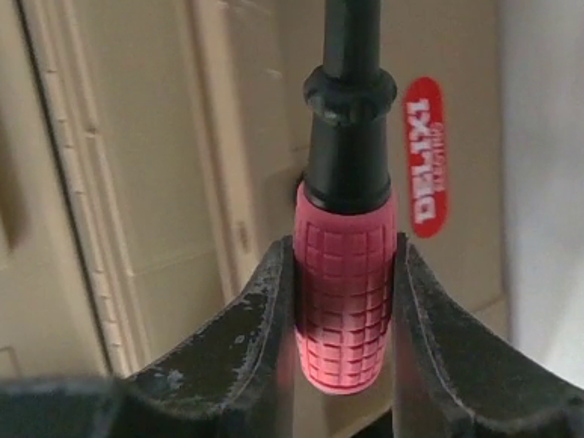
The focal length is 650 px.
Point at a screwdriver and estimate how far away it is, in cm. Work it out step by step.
Location: (343, 234)
Edges: (308, 104), (390, 104)
Size in pixels = 390 - 308 = 82 px
Real size ≈ 1.4 cm
Distance from the camera = focal length × real size / size in pixels = 650 × 1.4 / 82 = 11.1 cm
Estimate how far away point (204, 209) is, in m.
0.469
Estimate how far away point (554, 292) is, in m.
0.355
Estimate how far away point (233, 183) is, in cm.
23.1
